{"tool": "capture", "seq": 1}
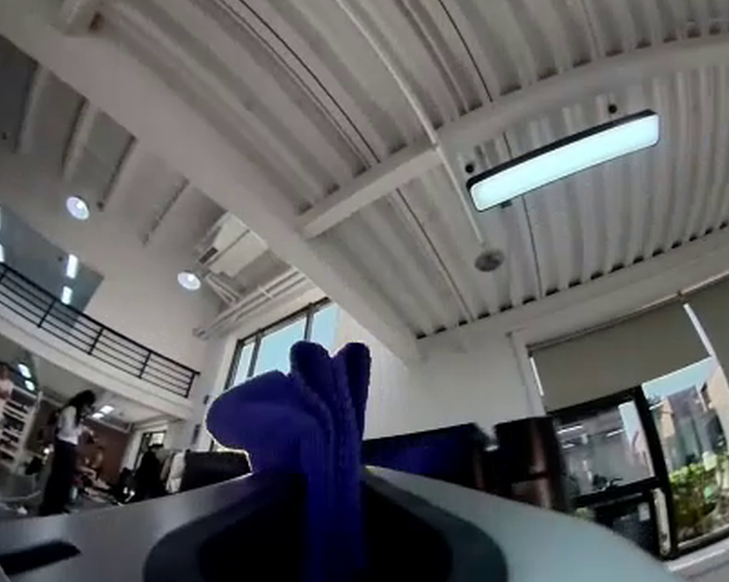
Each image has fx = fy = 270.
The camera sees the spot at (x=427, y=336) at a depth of 3.21 m.
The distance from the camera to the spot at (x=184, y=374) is 6.00 m.
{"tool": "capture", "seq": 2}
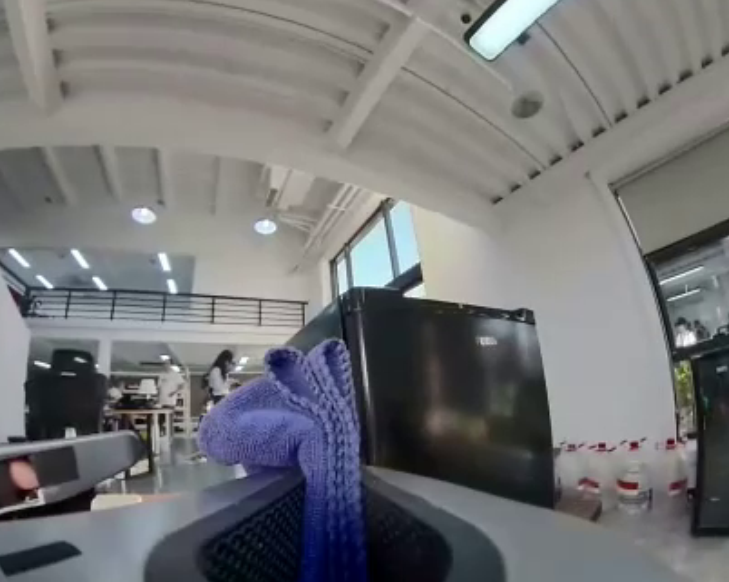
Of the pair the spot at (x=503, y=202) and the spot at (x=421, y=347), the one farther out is the spot at (x=503, y=202).
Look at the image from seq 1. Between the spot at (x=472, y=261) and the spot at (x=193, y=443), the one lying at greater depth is the spot at (x=193, y=443).
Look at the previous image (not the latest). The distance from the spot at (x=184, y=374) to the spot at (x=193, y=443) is 1.87 m.
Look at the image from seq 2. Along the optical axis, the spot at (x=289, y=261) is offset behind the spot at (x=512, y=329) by 7.55 m.
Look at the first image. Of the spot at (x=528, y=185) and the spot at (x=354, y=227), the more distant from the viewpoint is the spot at (x=354, y=227).
